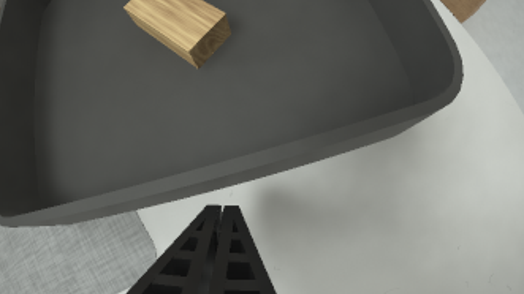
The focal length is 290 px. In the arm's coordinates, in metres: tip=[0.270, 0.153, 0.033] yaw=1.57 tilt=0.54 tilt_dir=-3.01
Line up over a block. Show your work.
Block: at (179, 21)
Where the gripper would land: (236, 218)
Gap right in the picture: about -0.027 m
Gap up in the picture: about 0.091 m
Picture right, in the arm's axes = (cos(yaw), sin(yaw)) = (cos(1.57), sin(1.57)) = (0.001, 1.000)
Picture up, in the arm's axes = (-sin(yaw), cos(yaw)) = (-1.000, 0.001)
Move = gap right * picture right + gap up * picture up = -0.027 * (0.001, 1.000) + 0.091 * (-1.000, 0.001) = (-0.091, -0.027) m
Target = tip + move = (0.270, 0.153) + (-0.091, -0.027) = (0.179, 0.126) m
Distance to move = sqrt((-0.091)^2 + (-0.027)^2) = 0.095 m
Lined up already (within 0.02 m)? 0.095 >= 0.02, so no
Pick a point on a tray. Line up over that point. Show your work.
Tray: at (260, 89)
Where the gripper would land: (236, 218)
Gap right in the picture: about 0.011 m
Gap up in the picture: about 0.061 m
Picture right, in the arm's axes = (cos(yaw), sin(yaw)) = (cos(1.57), sin(1.57)) = (0.001, 1.000)
Picture up, in the arm's axes = (-sin(yaw), cos(yaw)) = (-1.000, 0.001)
Move = gap right * picture right + gap up * picture up = 0.011 * (0.001, 1.000) + 0.061 * (-1.000, 0.001) = (-0.061, 0.011) m
Target = tip + move = (0.270, 0.153) + (-0.061, 0.011) = (0.209, 0.164) m
Distance to move = sqrt((-0.061)^2 + 0.011^2) = 0.062 m
Lined up already (within 0.02 m)? 0.062 >= 0.02, so no
